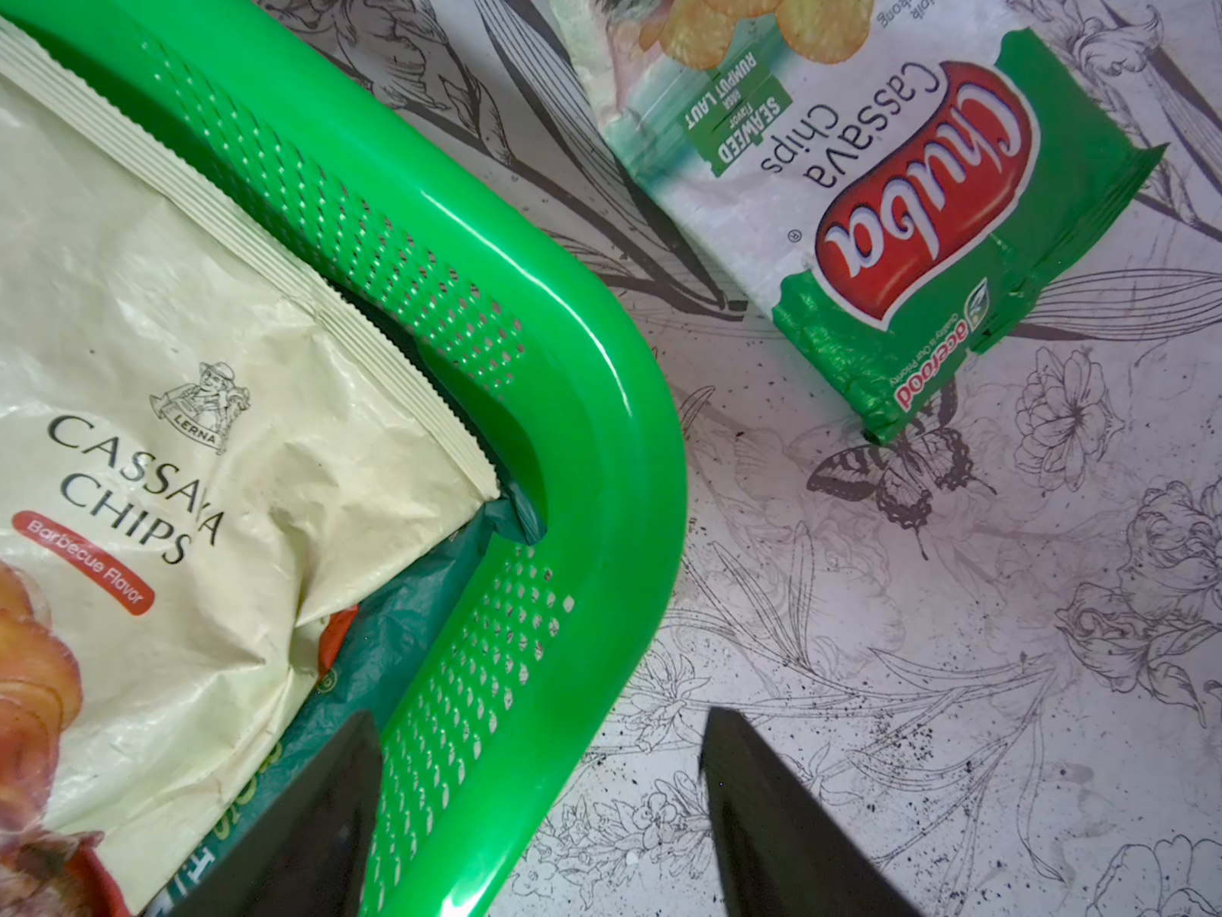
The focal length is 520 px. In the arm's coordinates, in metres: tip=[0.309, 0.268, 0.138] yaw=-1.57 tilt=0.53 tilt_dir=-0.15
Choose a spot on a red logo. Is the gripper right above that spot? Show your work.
Red logo: pixel (913, 215)
Where the gripper would land: (537, 665)
Offset right in the picture ≈ 0.162 m
Offset up in the picture ≈ 0.153 m
Picture right, in the arm's axes = (cos(yaw), sin(yaw)) = (cos(-1.57), sin(-1.57)) = (0.001, -1.000)
Picture up, in the arm's axes = (-sin(yaw), cos(yaw)) = (1.000, 0.001)
Move = offset right · picture right + offset up · picture up = 0.162 · (0.001, -1.000) + 0.153 · (1.000, 0.001) = (0.153, -0.162) m
New position = tip + move = (0.309, 0.268) + (0.153, -0.162) = (0.462, 0.106) m
Length of the move = √(0.153² + (-0.162)²) = 0.223 m
Lined up (within 0.02 m)? 0.223 ≥ 0.02, so no
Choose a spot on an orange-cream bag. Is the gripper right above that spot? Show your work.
Orange-cream bag: pixel (144, 456)
Where the gripper would land: (537, 665)
Offset right in the picture ≈ -0.131 m
Offset up in the picture ≈ 0.052 m
Picture right, in the arm's axes = (cos(yaw), sin(yaw)) = (cos(-1.57), sin(-1.57)) = (0.001, -1.000)
Picture up, in the arm's axes = (-sin(yaw), cos(yaw)) = (1.000, 0.001)
Move = offset right · picture right + offset up · picture up = -0.131 · (0.001, -1.000) + 0.052 · (1.000, 0.001) = (0.052, 0.131) m
New position = tip + move = (0.309, 0.268) + (0.052, 0.131) = (0.361, 0.399) m
Length of the move = √(0.052² + 0.131²) = 0.141 m
Lined up (within 0.02 m)? 0.141 ≥ 0.02, so no
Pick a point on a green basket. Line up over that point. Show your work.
Green basket: pixel (531, 345)
Where the gripper would land: (537, 665)
Offset right in the picture ≈ -0.002 m
Offset up in the picture ≈ 0.081 m
Picture right, in the arm's axes = (cos(yaw), sin(yaw)) = (cos(-1.57), sin(-1.57)) = (0.001, -1.000)
Picture up, in the arm's axes = (-sin(yaw), cos(yaw)) = (1.000, 0.001)
Move = offset right · picture right + offset up · picture up = -0.002 · (0.001, -1.000) + 0.081 · (1.000, 0.001) = (0.081, 0.002) m
New position = tip + move = (0.309, 0.268) + (0.081, 0.002) = (0.390, 0.270) m
Length of the move = √(0.081² + 0.002²) = 0.081 m
Lined up before the move (within 0.02 m)? 0.081 ≥ 0.02, so no
